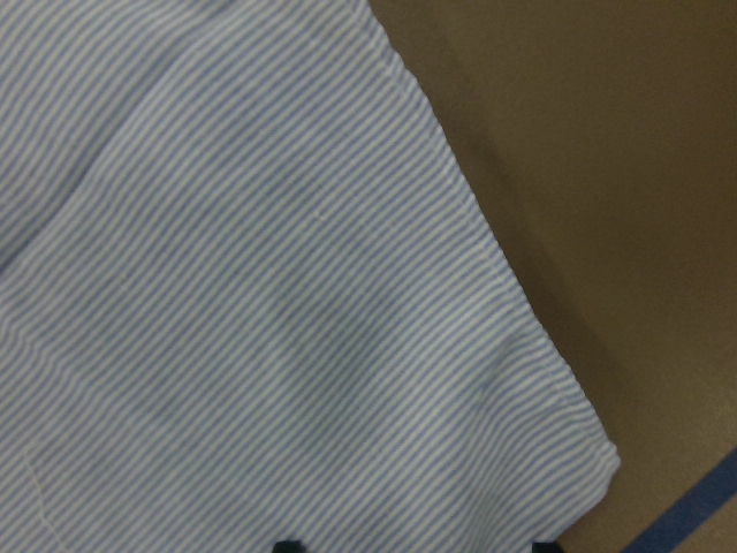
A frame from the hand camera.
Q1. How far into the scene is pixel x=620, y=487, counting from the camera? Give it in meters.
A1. 0.152m

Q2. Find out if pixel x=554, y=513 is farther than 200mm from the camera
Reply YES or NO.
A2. NO

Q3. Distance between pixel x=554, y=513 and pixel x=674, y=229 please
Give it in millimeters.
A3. 85mm

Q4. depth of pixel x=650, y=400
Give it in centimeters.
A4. 15.1cm

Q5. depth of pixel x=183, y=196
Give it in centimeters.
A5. 13.6cm

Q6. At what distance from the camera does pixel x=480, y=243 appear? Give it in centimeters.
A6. 14.3cm

